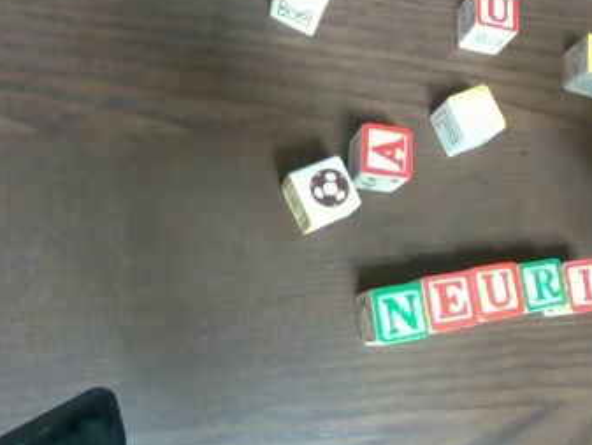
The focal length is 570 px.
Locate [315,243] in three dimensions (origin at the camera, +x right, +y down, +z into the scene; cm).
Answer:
(1.2, 1.2, 32.9)

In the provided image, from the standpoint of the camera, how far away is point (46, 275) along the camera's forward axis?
11.95 inches

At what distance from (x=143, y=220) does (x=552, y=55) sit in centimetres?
29.6

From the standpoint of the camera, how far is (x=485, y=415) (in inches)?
12.69

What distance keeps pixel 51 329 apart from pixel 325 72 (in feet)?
0.67

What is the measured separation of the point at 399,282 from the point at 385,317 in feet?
0.14

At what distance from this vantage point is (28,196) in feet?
1.02

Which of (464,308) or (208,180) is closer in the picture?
(464,308)

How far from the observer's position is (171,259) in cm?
31.5

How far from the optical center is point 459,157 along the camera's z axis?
0.36 m

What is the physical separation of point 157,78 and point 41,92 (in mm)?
58

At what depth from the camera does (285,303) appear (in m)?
0.32

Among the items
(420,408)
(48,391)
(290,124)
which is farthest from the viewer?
(290,124)

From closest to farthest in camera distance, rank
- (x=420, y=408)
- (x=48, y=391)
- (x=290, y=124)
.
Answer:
(x=48, y=391) → (x=420, y=408) → (x=290, y=124)

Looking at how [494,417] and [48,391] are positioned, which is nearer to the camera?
[48,391]

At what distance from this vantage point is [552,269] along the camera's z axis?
0.32m

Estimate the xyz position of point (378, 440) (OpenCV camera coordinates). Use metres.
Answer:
(0.046, 0.120, 0.311)

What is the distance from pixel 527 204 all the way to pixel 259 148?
0.578 ft

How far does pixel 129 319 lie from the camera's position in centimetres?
30.5

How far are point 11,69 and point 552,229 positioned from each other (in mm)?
327

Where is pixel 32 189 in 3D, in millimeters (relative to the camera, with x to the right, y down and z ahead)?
(-129, -17, 311)

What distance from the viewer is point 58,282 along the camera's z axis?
0.30m

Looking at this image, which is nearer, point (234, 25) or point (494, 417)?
point (494, 417)
